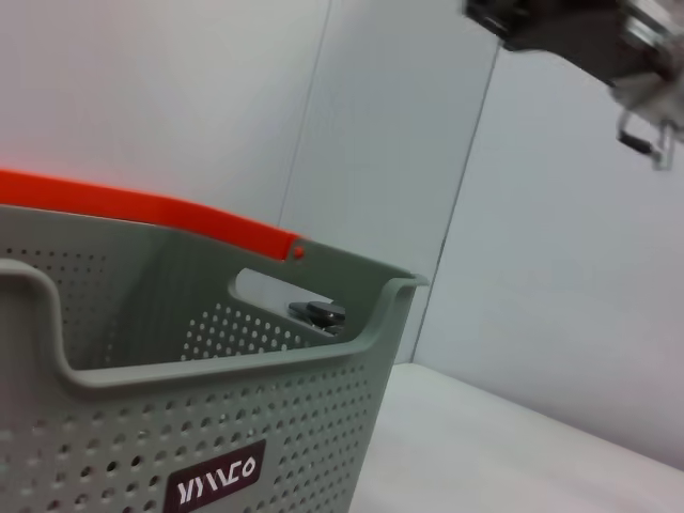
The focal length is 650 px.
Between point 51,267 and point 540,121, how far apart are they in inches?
26.64

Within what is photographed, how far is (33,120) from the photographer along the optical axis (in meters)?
0.45

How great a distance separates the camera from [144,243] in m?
0.53

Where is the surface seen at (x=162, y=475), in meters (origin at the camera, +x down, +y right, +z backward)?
(0.083, -0.067, -0.255)

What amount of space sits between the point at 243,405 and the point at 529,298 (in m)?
0.70

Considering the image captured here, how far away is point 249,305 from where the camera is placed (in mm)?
515

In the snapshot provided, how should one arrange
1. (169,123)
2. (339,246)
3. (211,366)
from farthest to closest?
(339,246)
(169,123)
(211,366)

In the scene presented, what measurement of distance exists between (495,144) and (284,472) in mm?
710

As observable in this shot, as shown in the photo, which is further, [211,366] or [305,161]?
[305,161]

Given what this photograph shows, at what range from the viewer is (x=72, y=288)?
0.49 metres

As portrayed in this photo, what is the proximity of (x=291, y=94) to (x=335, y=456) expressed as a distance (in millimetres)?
382

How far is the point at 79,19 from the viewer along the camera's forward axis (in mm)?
456

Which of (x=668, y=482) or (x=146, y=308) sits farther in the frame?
(x=668, y=482)

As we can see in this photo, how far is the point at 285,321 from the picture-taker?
0.50 meters

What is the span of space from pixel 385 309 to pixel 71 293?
26.2 centimetres

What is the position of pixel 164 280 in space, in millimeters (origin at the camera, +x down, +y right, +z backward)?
(16, -142, -540)

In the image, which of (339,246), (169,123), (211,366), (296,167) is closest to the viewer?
(211,366)

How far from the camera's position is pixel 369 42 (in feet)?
2.30

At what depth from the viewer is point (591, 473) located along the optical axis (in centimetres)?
71.7

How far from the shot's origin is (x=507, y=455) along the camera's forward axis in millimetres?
706

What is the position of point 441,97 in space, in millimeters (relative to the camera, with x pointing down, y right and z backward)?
(-212, 138, -846)

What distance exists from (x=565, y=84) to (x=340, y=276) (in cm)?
57.6

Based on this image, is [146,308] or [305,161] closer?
[146,308]
